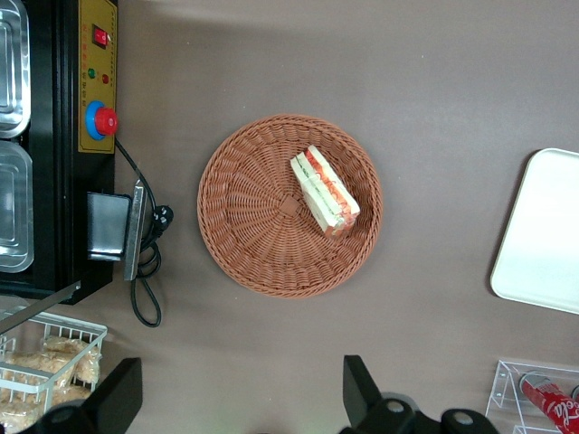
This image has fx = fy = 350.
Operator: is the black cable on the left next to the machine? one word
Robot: Yes
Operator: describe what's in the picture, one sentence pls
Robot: A sandwich sits on a round wicker basket on a grey-brown surface, with a black machine and a white wire basket of bagged food on the left, and a white tray and a red can in a clear container on the right.
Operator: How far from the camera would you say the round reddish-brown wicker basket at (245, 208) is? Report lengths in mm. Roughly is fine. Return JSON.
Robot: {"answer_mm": 594}
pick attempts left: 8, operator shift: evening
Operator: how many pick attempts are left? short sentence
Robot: There are 8 pick attempts left.
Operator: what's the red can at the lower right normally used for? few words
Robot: holding a drink
